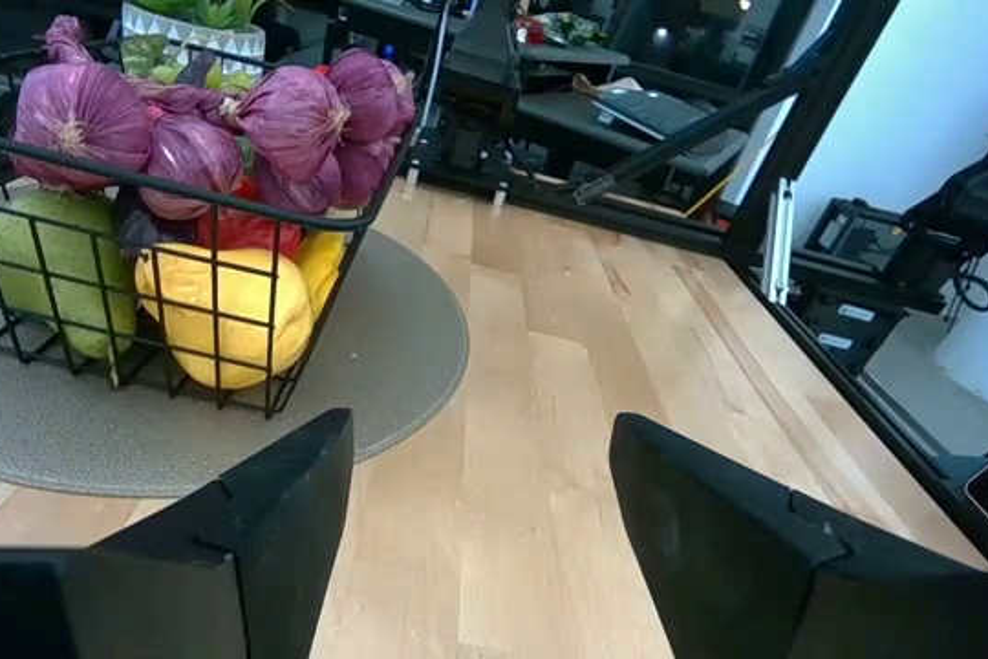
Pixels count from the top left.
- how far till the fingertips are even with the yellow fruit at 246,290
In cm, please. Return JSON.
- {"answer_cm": 18.2}
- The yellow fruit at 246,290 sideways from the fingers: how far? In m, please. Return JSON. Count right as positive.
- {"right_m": -0.101}
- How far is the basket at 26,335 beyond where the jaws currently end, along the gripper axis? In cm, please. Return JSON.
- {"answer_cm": 20.9}
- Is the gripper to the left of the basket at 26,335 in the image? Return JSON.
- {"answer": false}
